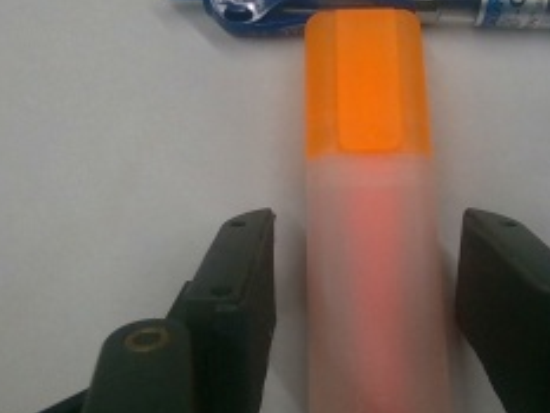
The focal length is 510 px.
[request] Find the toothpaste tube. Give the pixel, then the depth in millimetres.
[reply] not in this picture
[request] Camera-to-orange highlighter range? I need it in millimetres. No need to be exact. Digits only.
[reply] 82
